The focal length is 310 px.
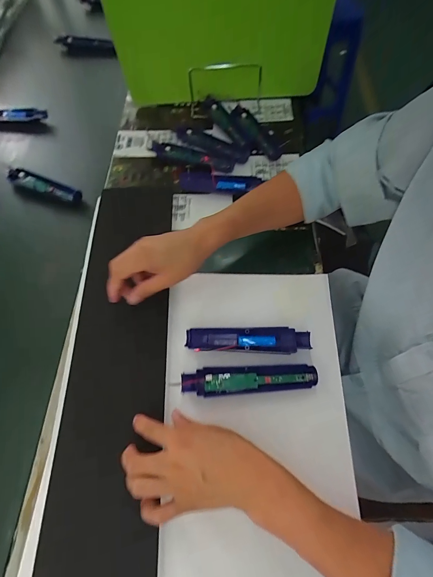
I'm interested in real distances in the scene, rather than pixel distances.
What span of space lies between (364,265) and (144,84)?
39.24 inches

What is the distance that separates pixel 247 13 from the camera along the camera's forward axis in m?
0.414

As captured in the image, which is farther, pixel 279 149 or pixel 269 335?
pixel 279 149

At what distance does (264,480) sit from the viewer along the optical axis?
0.942ft

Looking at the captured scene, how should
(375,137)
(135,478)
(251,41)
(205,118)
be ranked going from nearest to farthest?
(135,478) → (375,137) → (251,41) → (205,118)

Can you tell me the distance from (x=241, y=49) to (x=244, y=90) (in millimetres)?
179

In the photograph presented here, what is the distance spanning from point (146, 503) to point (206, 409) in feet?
0.395

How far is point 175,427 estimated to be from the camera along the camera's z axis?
1.104 feet

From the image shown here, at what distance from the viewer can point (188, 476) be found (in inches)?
12.02

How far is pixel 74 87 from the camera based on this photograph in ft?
3.283

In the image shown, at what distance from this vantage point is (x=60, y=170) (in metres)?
0.782

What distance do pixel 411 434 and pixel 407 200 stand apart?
27.5 cm

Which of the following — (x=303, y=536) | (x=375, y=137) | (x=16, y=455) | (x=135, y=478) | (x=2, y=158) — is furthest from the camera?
(x=2, y=158)

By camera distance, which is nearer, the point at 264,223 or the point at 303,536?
the point at 303,536

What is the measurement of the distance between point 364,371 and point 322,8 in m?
0.600

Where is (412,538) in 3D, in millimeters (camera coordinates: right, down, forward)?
(176, 225, 277)

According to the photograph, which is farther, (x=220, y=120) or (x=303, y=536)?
(x=220, y=120)

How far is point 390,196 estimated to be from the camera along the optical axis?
36.5 centimetres

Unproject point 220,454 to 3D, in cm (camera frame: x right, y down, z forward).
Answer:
(0.4, 16.4, 30.4)

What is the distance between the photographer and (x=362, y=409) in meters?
0.452

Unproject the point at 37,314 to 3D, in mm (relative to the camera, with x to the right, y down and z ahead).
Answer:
(-319, 46, 548)

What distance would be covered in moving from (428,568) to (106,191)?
0.639 meters

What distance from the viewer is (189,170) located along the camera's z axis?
1.953 feet
